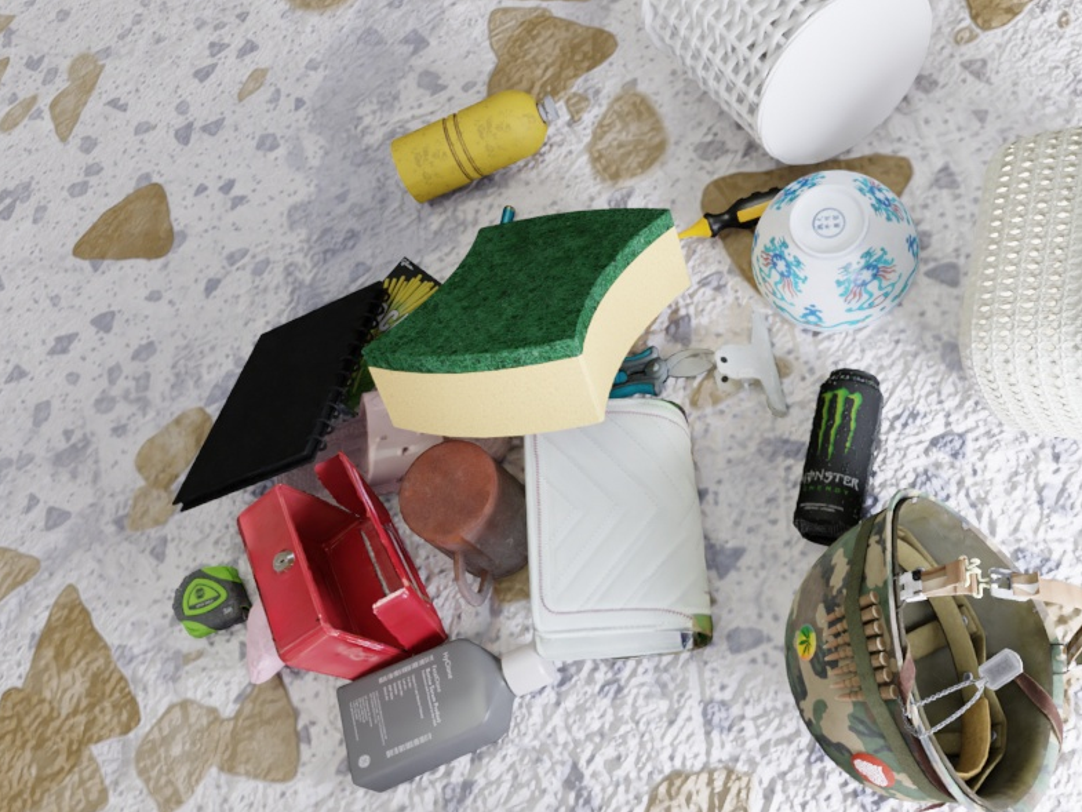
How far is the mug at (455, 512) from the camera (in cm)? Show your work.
Edges: (422, 453), (515, 572)
True size parallel to the image plane ≈ 12.6 cm
Size in the image = √((515 − 422)² + (572 − 453)²) = 151 px
Focal length ≈ 1260 px
Distance = focal length × true size ÷ size in the image = 1260 × 12.6 ÷ 151 = 105.1 cm
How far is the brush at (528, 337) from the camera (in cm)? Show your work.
Edges: (364, 349), (667, 306)
True size parallel to the image plane ≈ 25.7 cm
Size in the image = √((667 − 364)² + (349 − 306)²) = 306 px
Distance = focal length × true size ÷ size in the image = 1260 × 25.7 ÷ 306 = 105.8 cm
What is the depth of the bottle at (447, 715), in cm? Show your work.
Edges: (347, 762), (556, 672)
True size parallel to the image plane ≈ 18.3 cm
Size in the image = √((556 − 347)² + (762 − 672)²) = 228 px
Distance = focal length × true size ÷ size in the image = 1260 × 18.3 ÷ 228 = 101.1 cm
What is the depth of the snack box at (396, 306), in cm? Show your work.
Edges: (428, 273), (344, 403)
True size parallel to the image plane ≈ 15.0 cm
Size in the image = √((428 − 344)² + (403 − 273)²) = 155 px
Distance = focal length × true size ÷ size in the image = 1260 × 15.0 ÷ 155 = 121.9 cm
